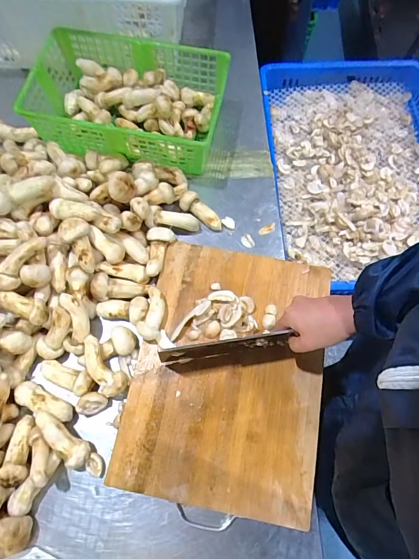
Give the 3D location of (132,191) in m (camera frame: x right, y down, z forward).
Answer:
(-0.124, -0.143, 0.580)

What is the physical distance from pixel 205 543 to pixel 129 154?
630mm

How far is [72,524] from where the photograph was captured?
48.4 centimetres

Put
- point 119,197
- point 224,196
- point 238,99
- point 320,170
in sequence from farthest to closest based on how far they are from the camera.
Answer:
point 320,170, point 238,99, point 224,196, point 119,197

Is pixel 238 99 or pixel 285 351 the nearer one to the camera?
pixel 285 351

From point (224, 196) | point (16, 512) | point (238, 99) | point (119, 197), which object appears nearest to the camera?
point (16, 512)

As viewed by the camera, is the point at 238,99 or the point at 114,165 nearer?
the point at 114,165

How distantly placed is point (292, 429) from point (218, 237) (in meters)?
0.331

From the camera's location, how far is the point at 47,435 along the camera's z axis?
478 millimetres

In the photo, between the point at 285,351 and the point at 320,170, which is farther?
the point at 320,170

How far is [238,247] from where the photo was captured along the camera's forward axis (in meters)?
0.630

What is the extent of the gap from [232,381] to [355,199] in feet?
1.608

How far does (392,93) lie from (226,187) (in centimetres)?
57.7

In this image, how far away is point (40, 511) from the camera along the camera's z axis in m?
0.488

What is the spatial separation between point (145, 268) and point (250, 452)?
317 mm

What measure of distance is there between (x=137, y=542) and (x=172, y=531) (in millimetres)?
47

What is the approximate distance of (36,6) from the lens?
0.731m

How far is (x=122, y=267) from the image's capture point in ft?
1.891

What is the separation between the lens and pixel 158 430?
0.510 metres

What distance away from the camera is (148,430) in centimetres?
50.9

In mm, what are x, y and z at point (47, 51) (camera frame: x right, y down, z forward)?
(-324, -456, 720)

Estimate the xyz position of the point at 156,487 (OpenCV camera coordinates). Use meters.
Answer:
(-0.071, 0.280, 0.484)

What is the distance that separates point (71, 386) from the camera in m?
0.524
